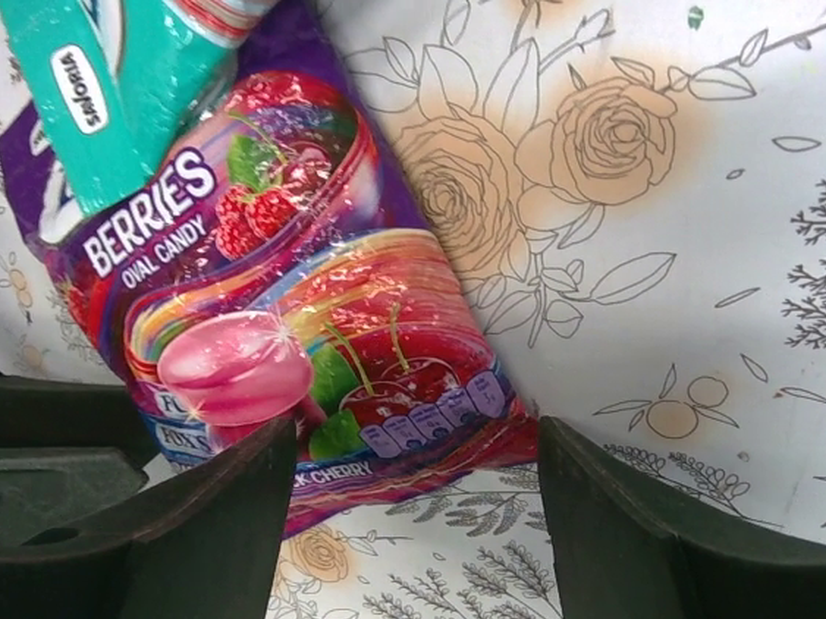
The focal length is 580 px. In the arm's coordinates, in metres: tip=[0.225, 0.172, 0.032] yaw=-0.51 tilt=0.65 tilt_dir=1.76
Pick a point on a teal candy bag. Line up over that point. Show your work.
Teal candy bag: pixel (118, 72)
Where the gripper would land: (414, 432)
Error right in the picture ≈ -0.069 m
Error up in the picture ≈ 0.085 m
Picture right, in the arm's axes = (cos(yaw), sin(yaw)) = (cos(-0.51), sin(-0.51)) = (0.873, -0.488)
Picture up, in the arm's axes = (-sin(yaw), cos(yaw)) = (0.488, 0.873)
Move = error right × picture right + error up × picture up = -0.069 × (0.873, -0.488) + 0.085 × (0.488, 0.873) = (-0.019, 0.108) m
Target = tip + move = (0.225, 0.172) + (-0.019, 0.108) = (0.206, 0.280) m
Length of the move = √((-0.019)² + 0.108²) = 0.110 m
Lined up before the move (within 0.02 m)? 0.110 ≥ 0.02, so no
